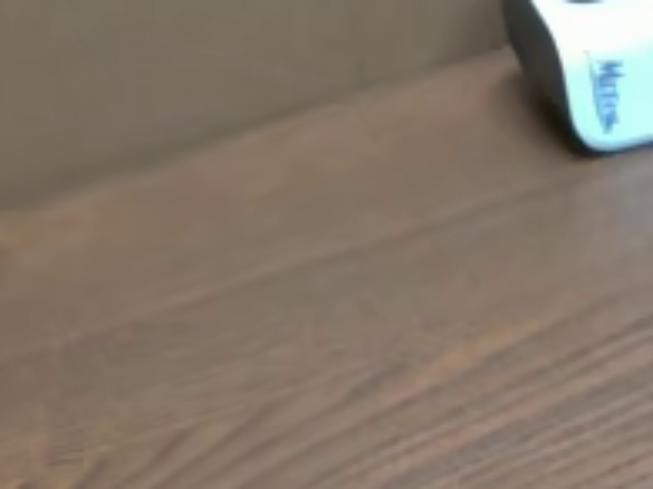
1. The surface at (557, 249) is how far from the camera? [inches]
It's roughly 18.0 inches from the lens.
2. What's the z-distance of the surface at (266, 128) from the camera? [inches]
The camera is 24.7 inches from the surface at (266, 128).
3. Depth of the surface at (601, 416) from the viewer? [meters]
Estimated at 0.366 meters.
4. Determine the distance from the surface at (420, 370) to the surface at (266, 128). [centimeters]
Estimated: 25.8 centimeters.
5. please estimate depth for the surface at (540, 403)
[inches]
14.8 inches.
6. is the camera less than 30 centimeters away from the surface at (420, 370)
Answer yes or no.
No
